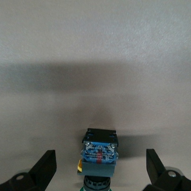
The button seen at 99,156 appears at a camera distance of 14 centimetres.
